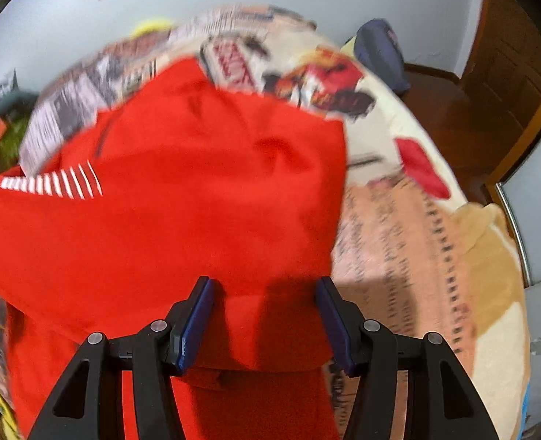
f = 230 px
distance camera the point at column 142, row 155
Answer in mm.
It's roughly 168 mm from the lens.
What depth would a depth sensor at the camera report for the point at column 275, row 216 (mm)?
Its depth is about 142 mm.
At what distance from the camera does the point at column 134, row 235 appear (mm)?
The camera is 142 mm from the point at column 134, row 235.
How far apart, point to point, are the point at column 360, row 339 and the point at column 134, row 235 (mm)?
Close to 155 mm.
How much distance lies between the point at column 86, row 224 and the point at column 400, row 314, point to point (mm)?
Close to 258 mm.
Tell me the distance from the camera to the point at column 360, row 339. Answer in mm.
The depth is 69 mm.
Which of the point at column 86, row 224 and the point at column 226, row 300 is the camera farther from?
The point at column 86, row 224, I'd say.
